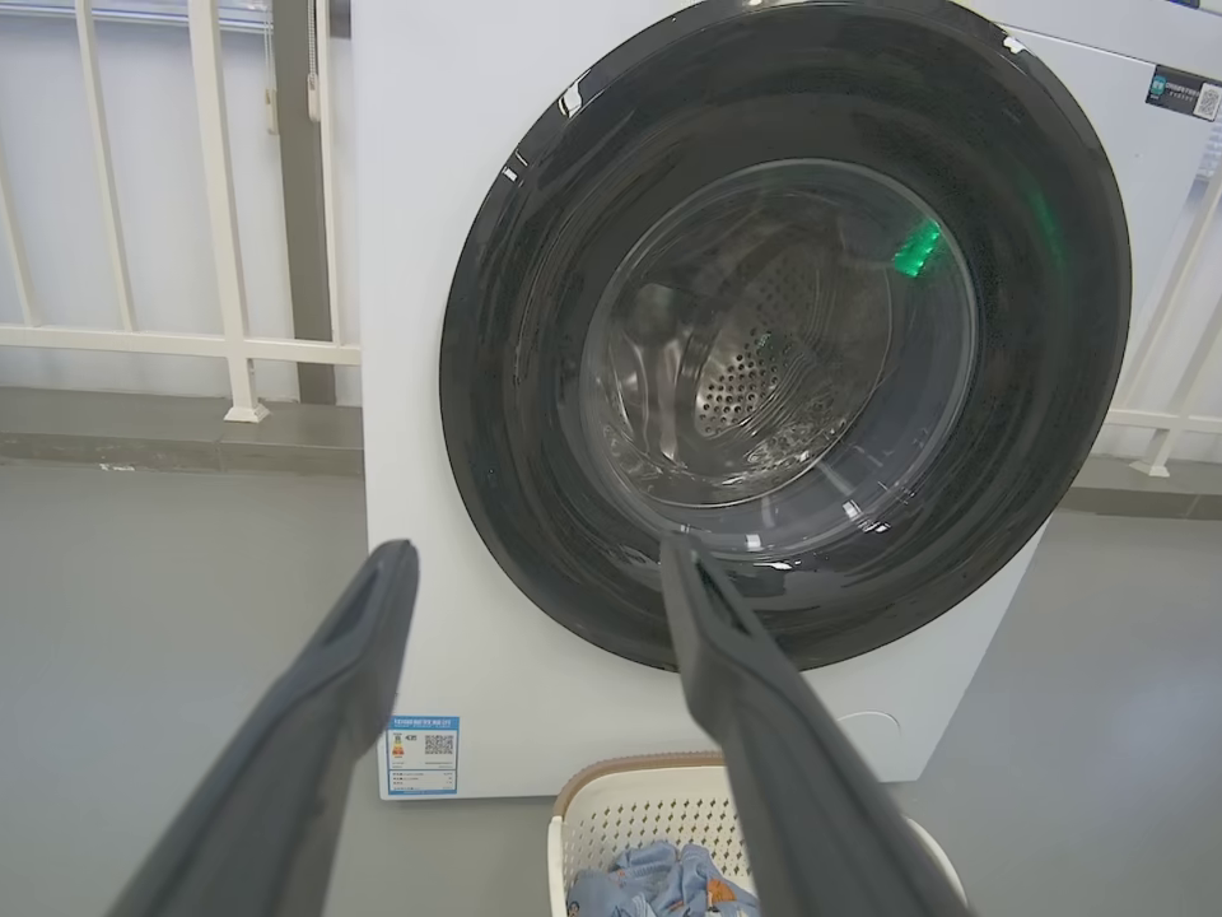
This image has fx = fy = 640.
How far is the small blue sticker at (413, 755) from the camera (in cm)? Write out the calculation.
Actual size ≈ 6.3 cm
Edges: (385, 755), (457, 755)
Size in pixels = 457 - 385 = 72 px
Depth = focal length * actual size / size in pixels = 640 * 6.3 / 72 = 56.0 cm
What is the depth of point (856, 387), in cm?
49.0
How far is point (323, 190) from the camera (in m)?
1.041
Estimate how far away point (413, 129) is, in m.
0.350
